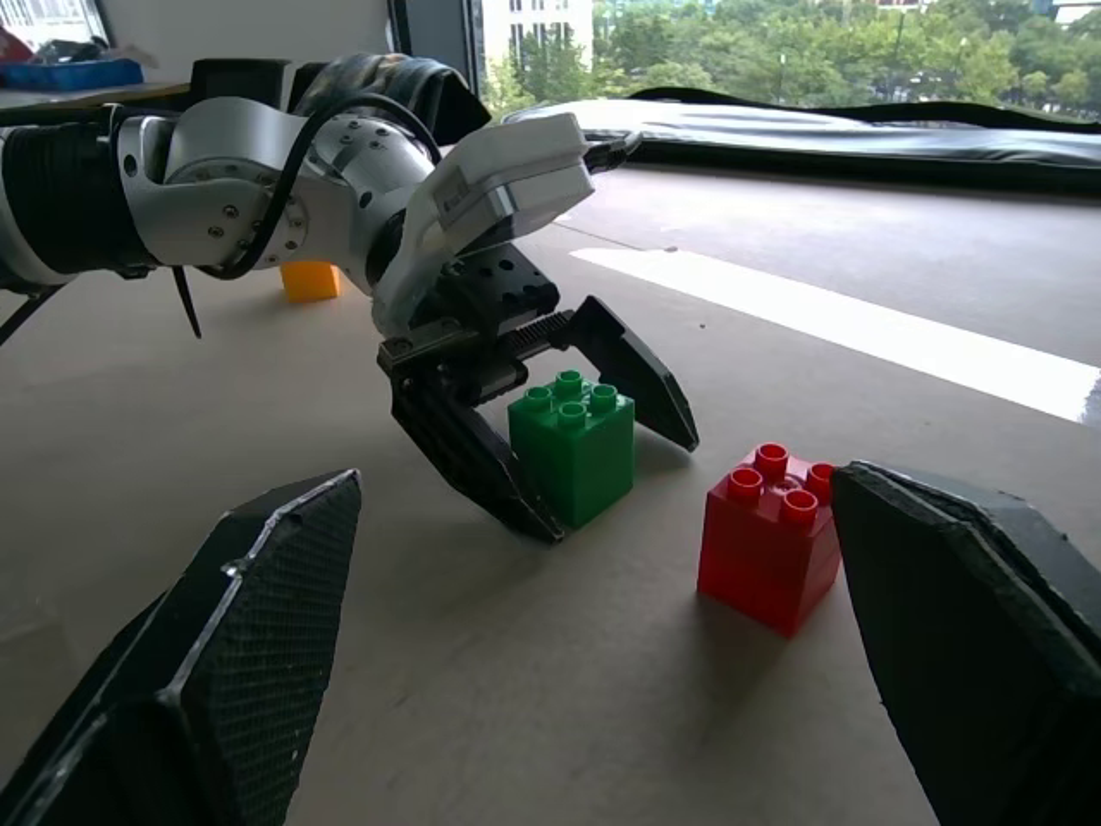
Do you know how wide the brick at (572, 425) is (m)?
0.04 m
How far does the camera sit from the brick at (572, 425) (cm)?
21 cm
